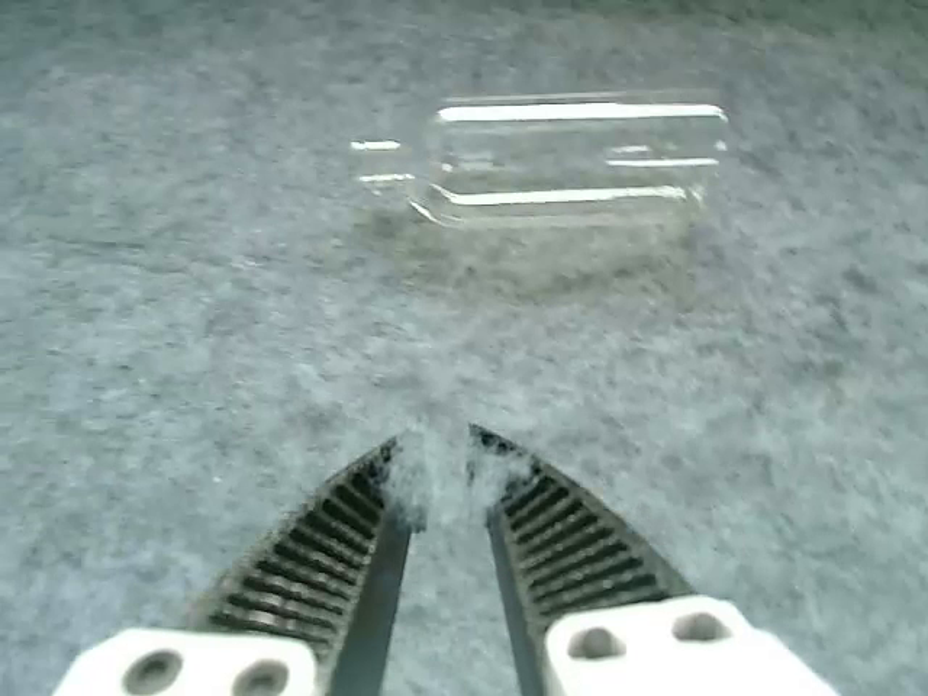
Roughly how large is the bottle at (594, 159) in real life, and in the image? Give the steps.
Actual size: about 13.0 cm
Endpoints: (361, 167), (721, 155)
Size in the image = sqrt((721 - 361)^2 + (167 - 155)^2) = 360 px
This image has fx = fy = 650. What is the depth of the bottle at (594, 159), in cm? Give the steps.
Depth = focal length * actual size / size in the image = 650 * 13.0 / 360 = 23.5 cm
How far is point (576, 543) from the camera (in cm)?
9.9
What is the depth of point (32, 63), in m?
0.270
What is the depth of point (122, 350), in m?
0.206
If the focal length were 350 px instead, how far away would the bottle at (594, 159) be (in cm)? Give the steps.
Depth = focal length * actual size / size in the image = 350 * 13.0 / 360 = 12.6 cm
